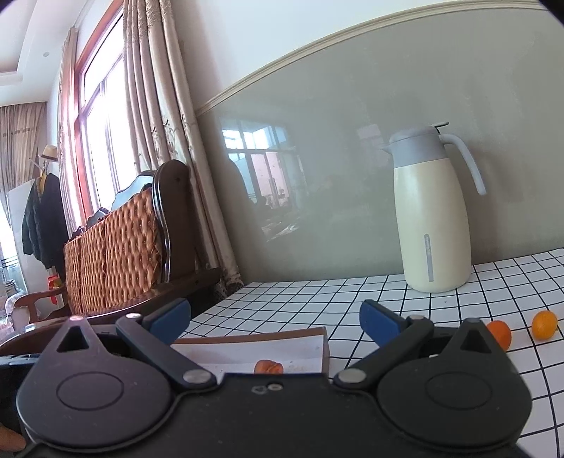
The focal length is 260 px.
(1) Depth comparison between the surface at <373, 326> and the surface at <258, 189>: which is farther?
Solution: the surface at <258, 189>
(2) I'd like the distance from the camera to the surface at <238, 285>.
Solution: 77.8 cm
(3) Guess how far the surface at <54, 284> is from the lens.
Solution: 164.4 cm
(4) Which would the camera see as farther away: the surface at <430, 134> or the surface at <396, 54>?
Solution: the surface at <396, 54>
(5) How far does the surface at <61, 301> lie from the point of view of this shot?
Solution: 165.5 cm
